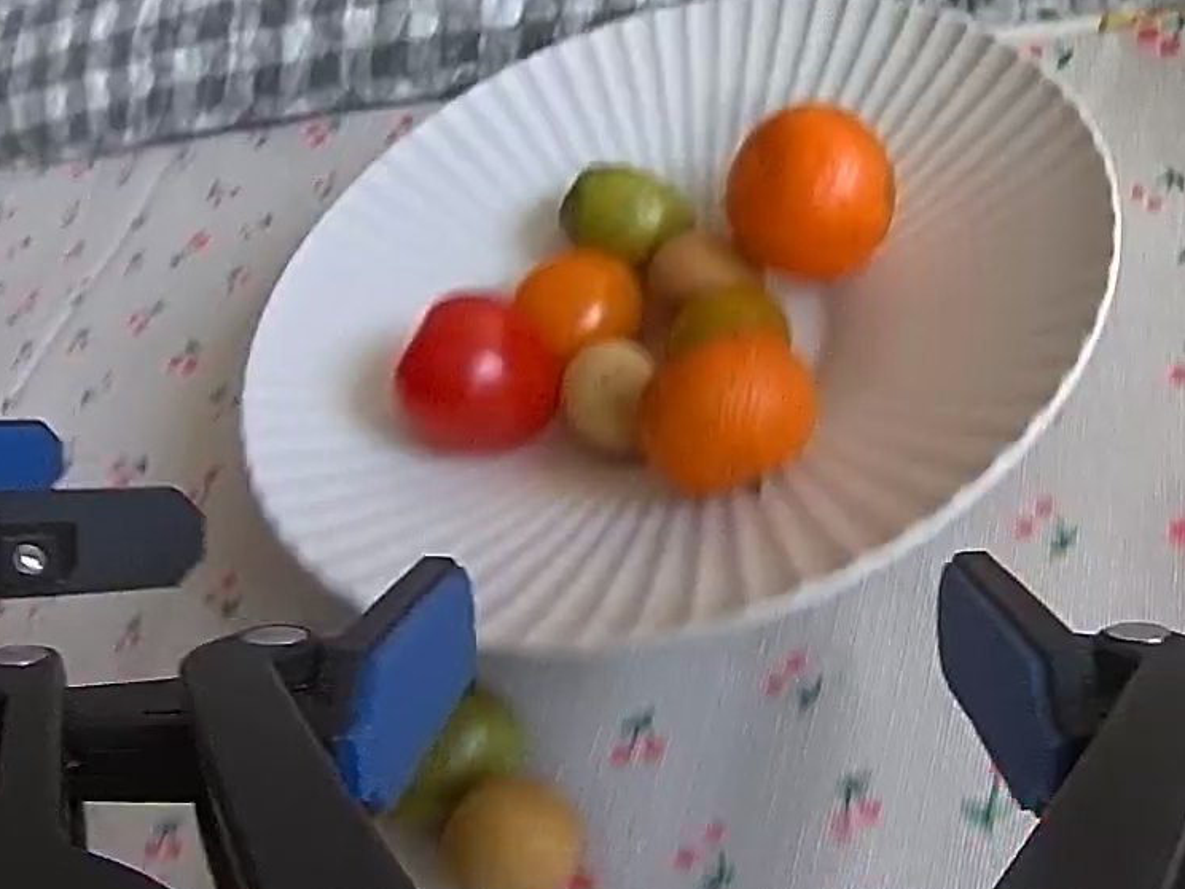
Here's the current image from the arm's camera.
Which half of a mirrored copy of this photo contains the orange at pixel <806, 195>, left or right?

Left.

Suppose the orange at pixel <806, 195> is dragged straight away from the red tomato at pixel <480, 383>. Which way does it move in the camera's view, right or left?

Right.

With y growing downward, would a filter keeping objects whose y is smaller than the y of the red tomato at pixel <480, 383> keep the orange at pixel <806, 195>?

Yes.

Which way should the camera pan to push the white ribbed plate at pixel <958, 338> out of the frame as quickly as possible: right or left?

Left.

